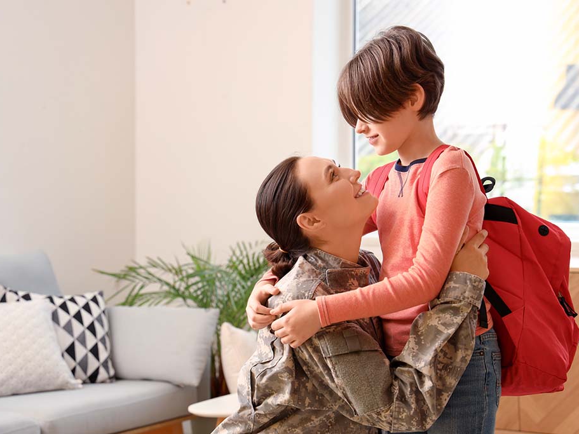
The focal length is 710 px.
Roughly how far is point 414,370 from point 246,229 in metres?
2.70

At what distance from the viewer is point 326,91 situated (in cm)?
382

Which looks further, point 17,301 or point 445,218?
point 17,301

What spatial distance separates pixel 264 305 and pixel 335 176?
29cm

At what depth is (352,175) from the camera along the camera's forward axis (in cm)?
138

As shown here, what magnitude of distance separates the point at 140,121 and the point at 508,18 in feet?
7.03

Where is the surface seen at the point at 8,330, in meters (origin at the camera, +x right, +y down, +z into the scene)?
(-1.10, 0.45, 2.79)

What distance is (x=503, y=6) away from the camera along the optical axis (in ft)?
11.9

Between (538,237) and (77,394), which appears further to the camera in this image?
(77,394)

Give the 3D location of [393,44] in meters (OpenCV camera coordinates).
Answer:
(0.19, -0.31, 1.28)

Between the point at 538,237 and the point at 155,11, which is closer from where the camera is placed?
the point at 538,237

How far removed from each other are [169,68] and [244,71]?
0.52 meters

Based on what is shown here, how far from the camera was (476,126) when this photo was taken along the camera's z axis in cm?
369

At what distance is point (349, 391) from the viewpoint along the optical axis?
1203 millimetres

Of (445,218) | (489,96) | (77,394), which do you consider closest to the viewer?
(445,218)

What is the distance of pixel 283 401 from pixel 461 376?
0.31 m

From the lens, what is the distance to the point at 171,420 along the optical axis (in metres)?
3.00

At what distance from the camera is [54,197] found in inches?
147

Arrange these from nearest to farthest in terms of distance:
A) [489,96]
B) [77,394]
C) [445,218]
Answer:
1. [445,218]
2. [77,394]
3. [489,96]

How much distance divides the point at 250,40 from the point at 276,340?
2821 mm

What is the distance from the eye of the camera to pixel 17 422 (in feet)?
7.84

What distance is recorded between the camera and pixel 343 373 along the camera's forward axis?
1.21 metres

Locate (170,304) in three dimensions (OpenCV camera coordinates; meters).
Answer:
(-0.69, 0.51, 4.11)
